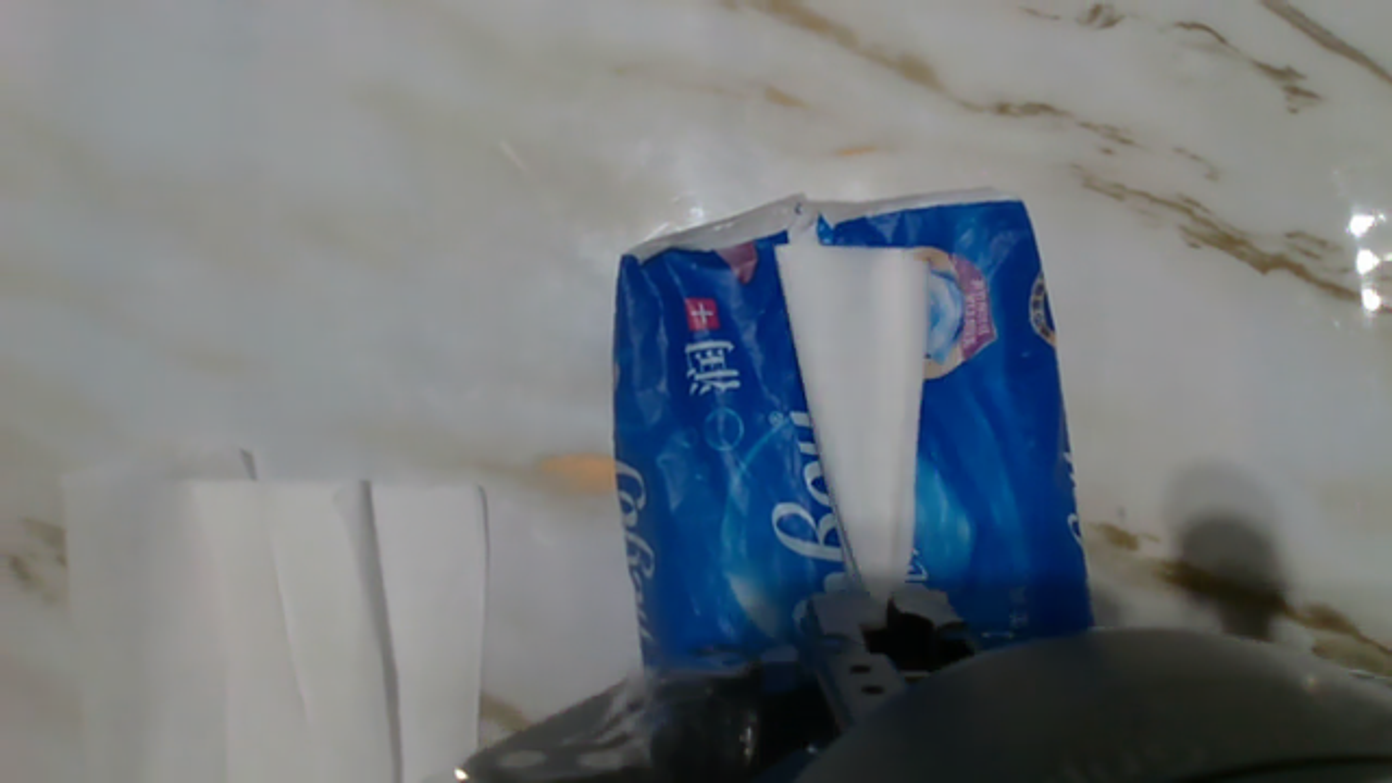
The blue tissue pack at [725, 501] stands 4.6 centimeters high.
